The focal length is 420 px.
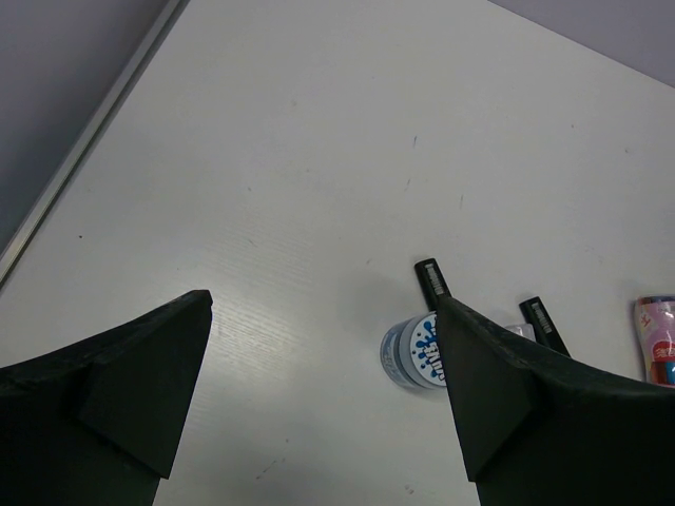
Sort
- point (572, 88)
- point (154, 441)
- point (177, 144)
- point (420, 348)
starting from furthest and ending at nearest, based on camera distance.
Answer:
1. point (572, 88)
2. point (177, 144)
3. point (420, 348)
4. point (154, 441)

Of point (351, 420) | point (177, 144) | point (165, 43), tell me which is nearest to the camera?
point (351, 420)

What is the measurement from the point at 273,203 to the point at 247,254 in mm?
59

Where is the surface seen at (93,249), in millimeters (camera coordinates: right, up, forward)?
(-219, 7, 368)

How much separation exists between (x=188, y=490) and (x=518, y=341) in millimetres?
331

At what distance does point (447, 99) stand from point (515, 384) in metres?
0.477

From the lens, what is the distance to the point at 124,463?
92 mm

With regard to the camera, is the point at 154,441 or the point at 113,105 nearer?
the point at 154,441

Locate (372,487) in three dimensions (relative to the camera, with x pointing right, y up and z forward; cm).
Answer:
(3.1, -20.2, 36.0)

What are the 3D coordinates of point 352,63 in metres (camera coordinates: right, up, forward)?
(0.018, 0.226, 0.482)

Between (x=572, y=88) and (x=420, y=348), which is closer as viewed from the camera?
(x=420, y=348)

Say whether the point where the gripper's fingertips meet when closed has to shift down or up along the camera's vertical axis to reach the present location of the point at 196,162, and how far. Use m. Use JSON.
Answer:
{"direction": "up", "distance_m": 0.110}

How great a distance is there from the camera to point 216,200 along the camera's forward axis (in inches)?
15.87

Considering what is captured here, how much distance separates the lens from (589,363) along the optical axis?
1.431 ft

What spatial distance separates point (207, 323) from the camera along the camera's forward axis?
14.7 cm

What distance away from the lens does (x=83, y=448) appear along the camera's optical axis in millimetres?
78

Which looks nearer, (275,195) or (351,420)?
(351,420)

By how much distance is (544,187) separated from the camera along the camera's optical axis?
1.604ft

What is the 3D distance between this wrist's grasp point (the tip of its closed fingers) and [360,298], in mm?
258

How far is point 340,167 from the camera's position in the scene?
440mm

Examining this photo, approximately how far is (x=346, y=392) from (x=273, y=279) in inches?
4.88

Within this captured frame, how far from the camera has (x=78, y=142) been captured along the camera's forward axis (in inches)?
15.77

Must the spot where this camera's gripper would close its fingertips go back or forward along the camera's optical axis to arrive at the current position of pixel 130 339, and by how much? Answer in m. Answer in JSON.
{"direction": "back", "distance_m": 0.053}

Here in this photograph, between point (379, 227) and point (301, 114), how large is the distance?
15.0 centimetres

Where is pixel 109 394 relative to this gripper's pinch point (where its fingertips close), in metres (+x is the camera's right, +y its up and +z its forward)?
(-0.041, -0.012, -0.064)

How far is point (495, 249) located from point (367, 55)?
272mm

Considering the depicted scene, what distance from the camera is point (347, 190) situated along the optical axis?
0.435 meters
